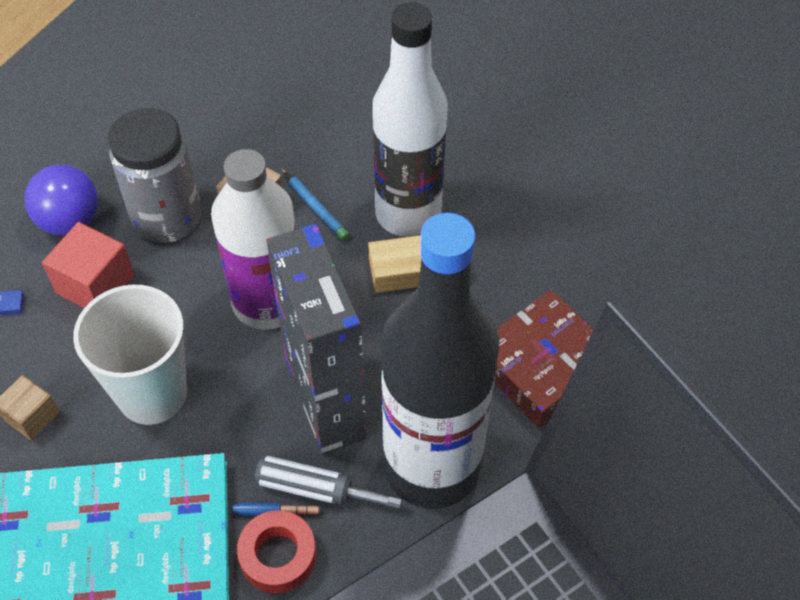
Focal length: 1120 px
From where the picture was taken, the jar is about 91.1 centimeters away.
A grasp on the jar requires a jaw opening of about 6.1 centimeters.
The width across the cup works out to 7.5 centimeters.
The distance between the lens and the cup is 89.5 centimeters.
